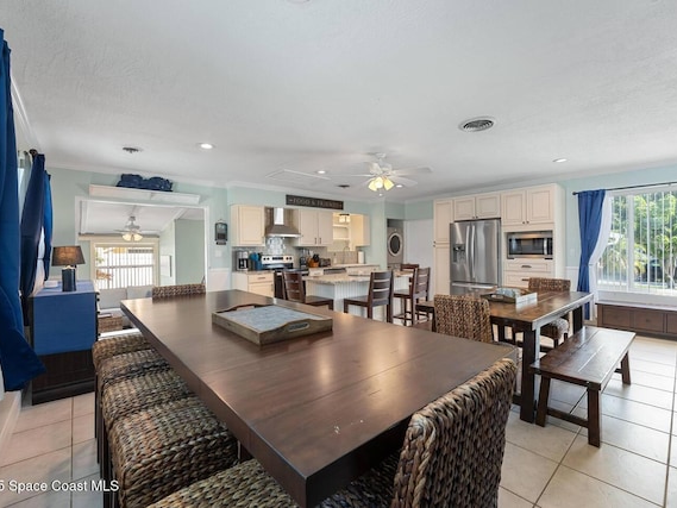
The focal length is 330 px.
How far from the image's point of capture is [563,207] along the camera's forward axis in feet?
16.6

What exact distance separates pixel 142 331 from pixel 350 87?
6.43ft

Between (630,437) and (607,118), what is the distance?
2.52m

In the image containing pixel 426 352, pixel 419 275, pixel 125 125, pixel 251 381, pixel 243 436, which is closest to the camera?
pixel 243 436

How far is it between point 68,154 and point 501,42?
4.49 m

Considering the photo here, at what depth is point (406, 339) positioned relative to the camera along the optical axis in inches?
47.8

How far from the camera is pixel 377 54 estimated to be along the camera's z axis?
6.25 ft

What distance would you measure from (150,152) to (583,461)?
4686 millimetres

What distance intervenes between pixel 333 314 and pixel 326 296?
88.7 inches

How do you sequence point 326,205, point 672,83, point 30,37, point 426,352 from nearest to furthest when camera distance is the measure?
point 426,352 → point 30,37 → point 672,83 → point 326,205

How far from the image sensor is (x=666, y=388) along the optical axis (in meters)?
2.77

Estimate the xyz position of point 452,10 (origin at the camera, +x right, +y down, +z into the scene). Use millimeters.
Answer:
(545, -1163, 1563)

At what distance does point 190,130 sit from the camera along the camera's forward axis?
3.09 m

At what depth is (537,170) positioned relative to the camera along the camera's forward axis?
4.71 m

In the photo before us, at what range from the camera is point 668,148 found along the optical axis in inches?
144

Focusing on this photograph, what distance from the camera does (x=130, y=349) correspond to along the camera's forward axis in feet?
6.30

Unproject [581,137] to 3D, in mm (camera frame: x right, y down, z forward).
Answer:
(2469, -1185, 3319)

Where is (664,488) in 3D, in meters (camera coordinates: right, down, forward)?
(1.66, 1.20, 1.66)

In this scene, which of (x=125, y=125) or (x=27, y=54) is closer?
(x=27, y=54)

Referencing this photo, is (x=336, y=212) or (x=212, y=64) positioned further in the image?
(x=336, y=212)

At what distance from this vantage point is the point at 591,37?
1758 millimetres

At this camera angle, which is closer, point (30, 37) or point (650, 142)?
point (30, 37)

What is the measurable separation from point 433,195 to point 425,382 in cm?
641
